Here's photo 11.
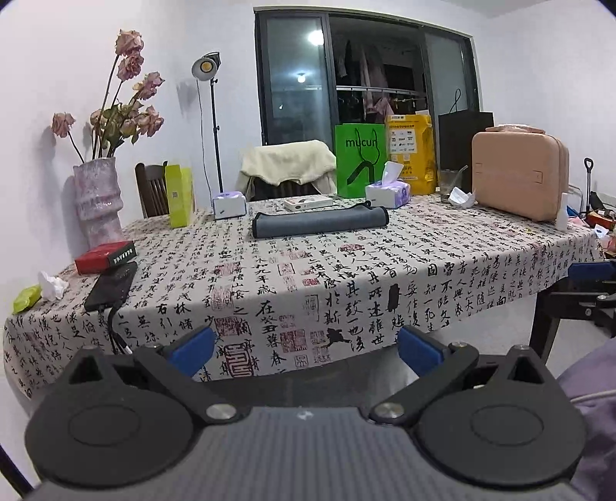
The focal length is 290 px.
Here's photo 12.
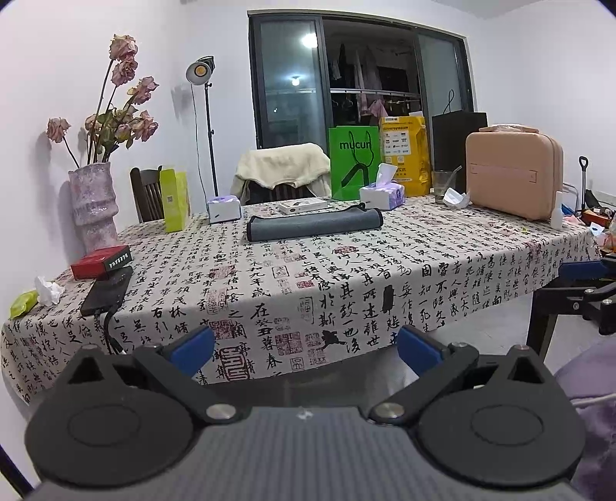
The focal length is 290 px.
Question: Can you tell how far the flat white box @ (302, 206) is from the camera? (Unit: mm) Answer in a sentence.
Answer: The range from the camera to the flat white box @ (302, 206) is 874 millimetres.

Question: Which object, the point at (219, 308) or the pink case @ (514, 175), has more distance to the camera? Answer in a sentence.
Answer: Comparing the point at (219, 308) with the pink case @ (514, 175), the object at greater depth is the pink case @ (514, 175).

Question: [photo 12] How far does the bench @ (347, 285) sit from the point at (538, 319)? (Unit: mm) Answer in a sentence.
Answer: The 3D distance between the point at (538, 319) and the bench @ (347, 285) comes to 718 millimetres.

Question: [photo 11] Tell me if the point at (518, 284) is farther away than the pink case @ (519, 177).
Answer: no

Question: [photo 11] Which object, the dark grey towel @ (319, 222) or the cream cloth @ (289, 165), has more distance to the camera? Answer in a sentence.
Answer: Of the dark grey towel @ (319, 222) and the cream cloth @ (289, 165), the one with the larger depth is the cream cloth.

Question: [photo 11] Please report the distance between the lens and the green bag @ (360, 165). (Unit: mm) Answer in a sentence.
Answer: Measured from the camera, the green bag @ (360, 165) is 991 millimetres away.

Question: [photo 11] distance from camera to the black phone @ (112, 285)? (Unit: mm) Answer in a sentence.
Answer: The range from the camera to the black phone @ (112, 285) is 394 millimetres.

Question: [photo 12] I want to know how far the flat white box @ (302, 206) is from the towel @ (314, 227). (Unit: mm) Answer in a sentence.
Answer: A straight line from the flat white box @ (302, 206) to the towel @ (314, 227) would be 284 millimetres long.

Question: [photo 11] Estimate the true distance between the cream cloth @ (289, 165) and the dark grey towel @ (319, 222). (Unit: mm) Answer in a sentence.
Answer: The distance separating the cream cloth @ (289, 165) and the dark grey towel @ (319, 222) is roughly 1299 millimetres.

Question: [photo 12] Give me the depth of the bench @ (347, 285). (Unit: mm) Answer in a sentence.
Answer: The bench @ (347, 285) sits 386 millimetres from the camera.

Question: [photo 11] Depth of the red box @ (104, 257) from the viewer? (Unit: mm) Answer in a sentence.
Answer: In camera coordinates, the red box @ (104, 257) has a depth of 463 millimetres.

